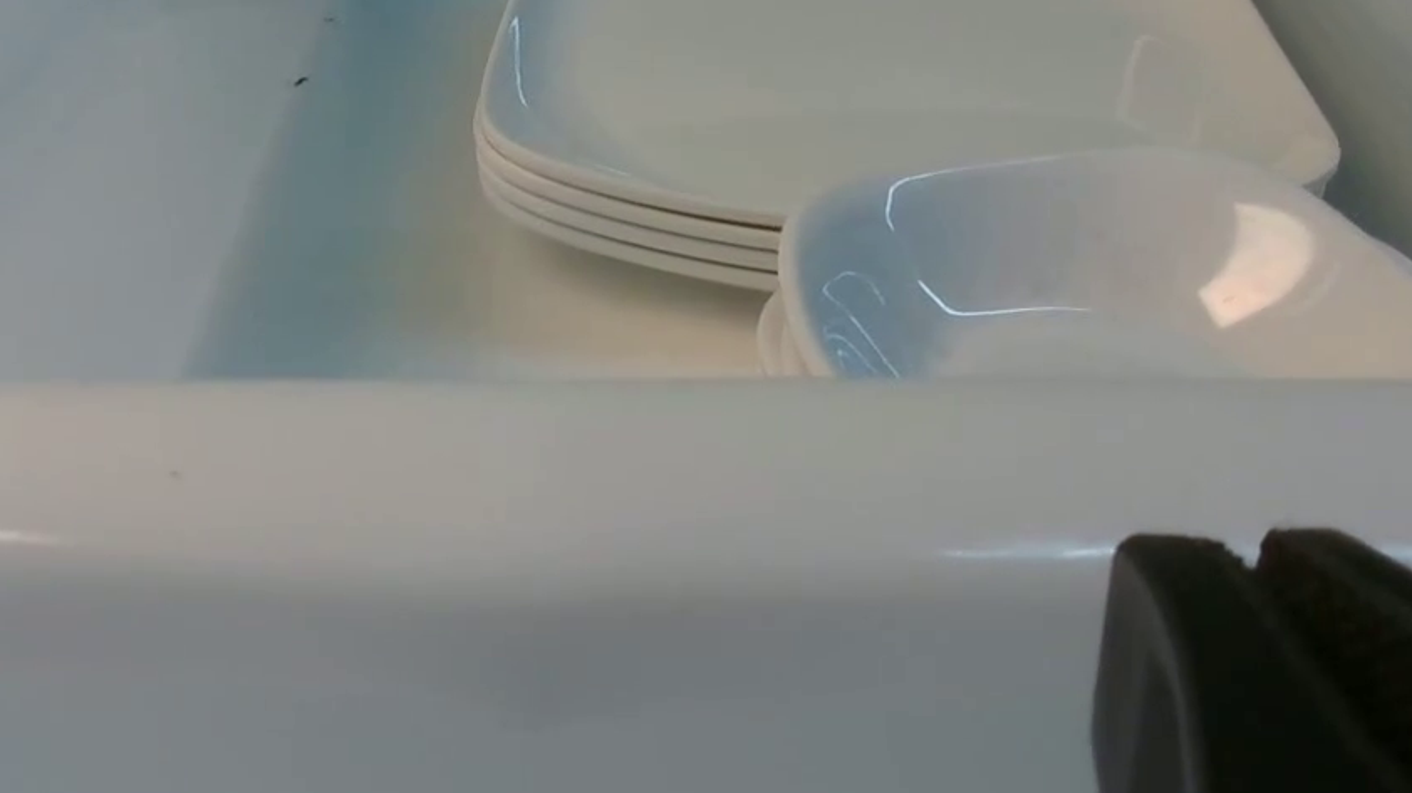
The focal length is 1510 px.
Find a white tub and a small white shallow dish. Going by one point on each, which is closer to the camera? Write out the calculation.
White tub: pixel (99, 599), depth ~ 14.9 cm
Small white shallow dish: pixel (1114, 260), depth ~ 32.6 cm
Compare the depths: 14.9 < 32.6
Closer to the camera: white tub
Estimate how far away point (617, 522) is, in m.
0.148
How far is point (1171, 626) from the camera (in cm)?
10.2
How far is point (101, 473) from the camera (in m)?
0.154
